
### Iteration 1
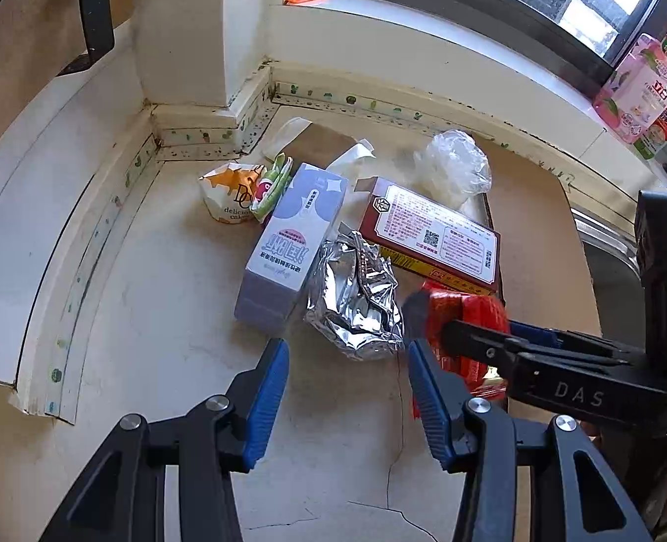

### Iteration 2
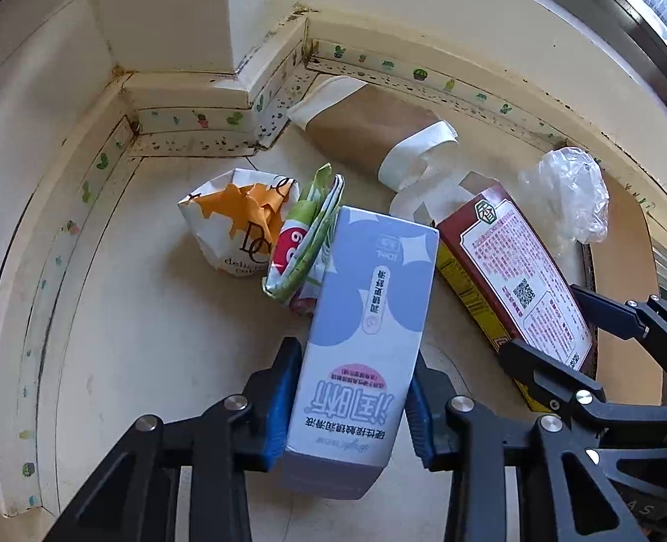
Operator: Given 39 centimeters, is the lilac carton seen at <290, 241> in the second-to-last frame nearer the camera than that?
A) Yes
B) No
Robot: A) Yes
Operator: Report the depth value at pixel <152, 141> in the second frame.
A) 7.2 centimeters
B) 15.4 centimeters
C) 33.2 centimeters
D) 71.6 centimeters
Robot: B) 15.4 centimeters
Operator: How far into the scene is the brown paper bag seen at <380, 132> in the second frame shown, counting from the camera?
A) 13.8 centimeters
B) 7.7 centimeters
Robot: A) 13.8 centimeters
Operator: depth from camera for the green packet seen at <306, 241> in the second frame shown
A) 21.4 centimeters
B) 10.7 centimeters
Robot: B) 10.7 centimeters
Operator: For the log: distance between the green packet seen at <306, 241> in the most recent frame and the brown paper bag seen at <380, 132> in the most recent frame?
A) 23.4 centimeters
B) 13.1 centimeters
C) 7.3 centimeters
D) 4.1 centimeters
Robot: C) 7.3 centimeters
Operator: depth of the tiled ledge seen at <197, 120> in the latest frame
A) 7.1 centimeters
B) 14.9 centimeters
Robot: B) 14.9 centimeters
